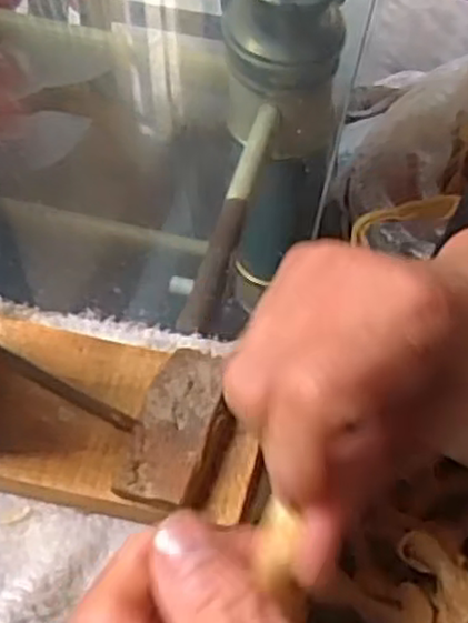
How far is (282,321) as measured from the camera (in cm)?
24.5

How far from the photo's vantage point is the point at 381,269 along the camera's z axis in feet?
0.784

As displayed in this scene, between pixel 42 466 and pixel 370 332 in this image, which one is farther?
pixel 42 466

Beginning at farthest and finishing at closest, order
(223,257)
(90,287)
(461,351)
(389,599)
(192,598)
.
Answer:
(90,287) → (223,257) → (389,599) → (461,351) → (192,598)

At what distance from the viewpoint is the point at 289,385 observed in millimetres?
219

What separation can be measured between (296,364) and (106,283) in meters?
0.575

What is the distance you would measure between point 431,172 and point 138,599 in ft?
1.808

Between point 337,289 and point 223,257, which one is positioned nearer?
point 337,289

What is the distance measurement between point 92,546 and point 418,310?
15.2 cm

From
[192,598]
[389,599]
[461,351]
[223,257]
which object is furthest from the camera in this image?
[223,257]

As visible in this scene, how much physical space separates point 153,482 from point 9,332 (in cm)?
8.6

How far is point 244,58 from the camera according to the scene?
1.748 feet

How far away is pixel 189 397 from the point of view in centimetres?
30.3

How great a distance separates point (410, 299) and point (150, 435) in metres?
0.112

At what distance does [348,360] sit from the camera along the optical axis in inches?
8.55

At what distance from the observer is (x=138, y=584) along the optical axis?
0.225 m

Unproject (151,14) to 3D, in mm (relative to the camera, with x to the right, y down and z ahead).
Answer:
(-86, -315, 871)

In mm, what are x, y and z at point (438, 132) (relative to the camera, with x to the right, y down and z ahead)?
(180, -158, 702)

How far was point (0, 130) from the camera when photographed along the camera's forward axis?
0.415 m

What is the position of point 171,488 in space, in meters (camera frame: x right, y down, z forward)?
(-0.019, 0.058, 0.288)

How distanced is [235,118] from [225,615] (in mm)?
433

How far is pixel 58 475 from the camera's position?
11.96 inches
